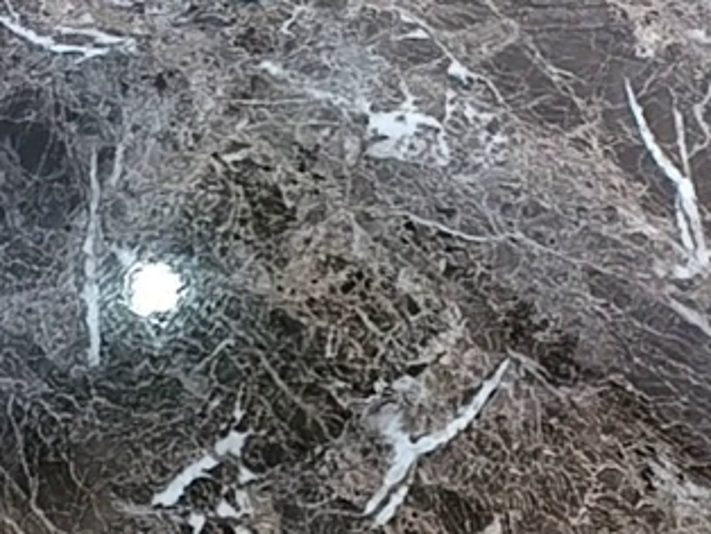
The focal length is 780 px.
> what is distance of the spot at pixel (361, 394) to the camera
26.0 centimeters
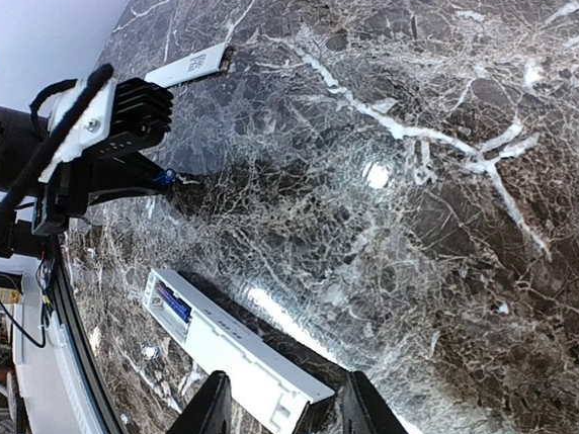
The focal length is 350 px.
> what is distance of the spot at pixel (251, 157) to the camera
21.6 centimeters
